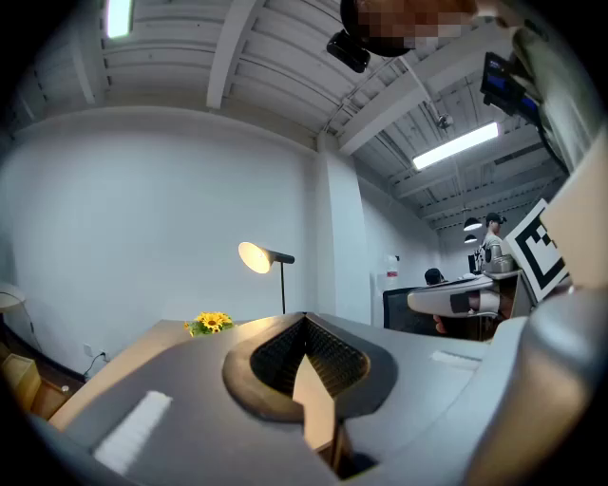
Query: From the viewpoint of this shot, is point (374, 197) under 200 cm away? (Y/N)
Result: N
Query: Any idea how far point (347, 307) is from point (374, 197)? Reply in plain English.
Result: Approximately 199 cm.
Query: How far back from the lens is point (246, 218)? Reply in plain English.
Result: Depth: 125 cm.
